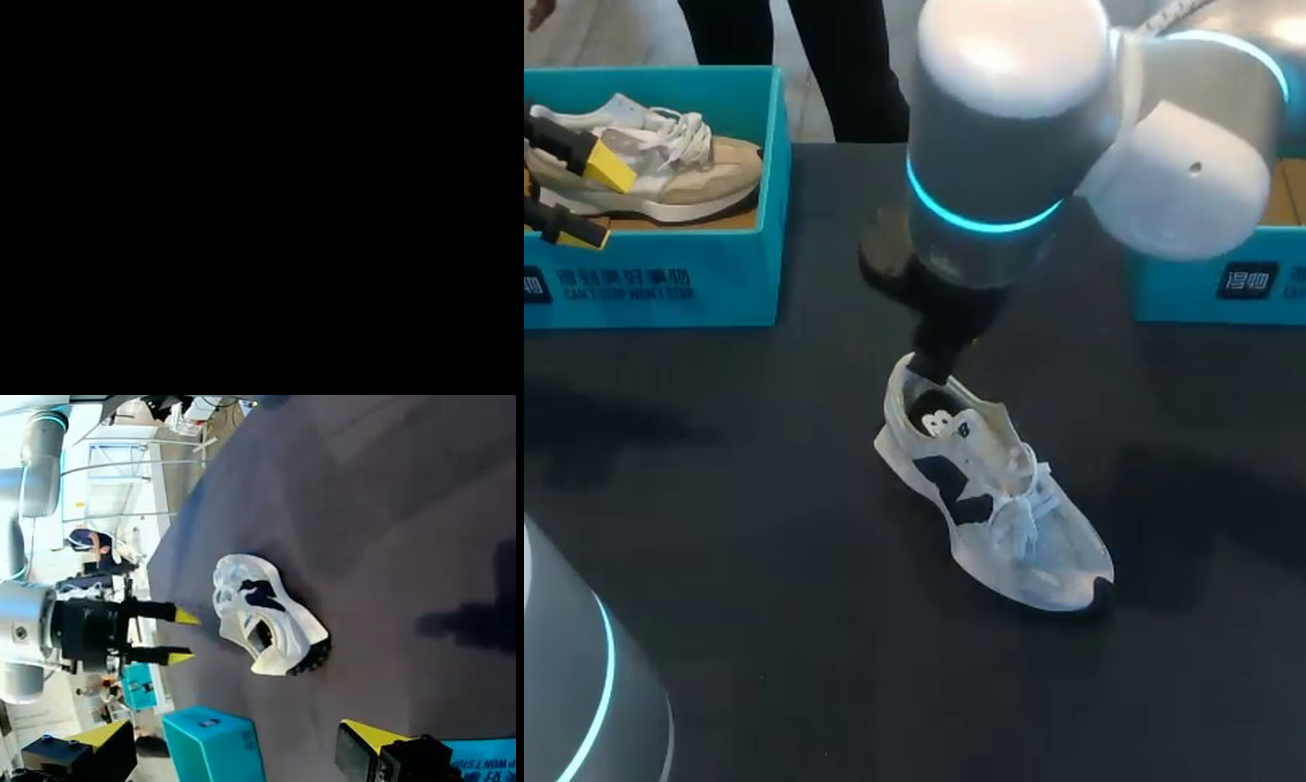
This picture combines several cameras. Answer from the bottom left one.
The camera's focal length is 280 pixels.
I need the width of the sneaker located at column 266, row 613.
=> 0.123 m
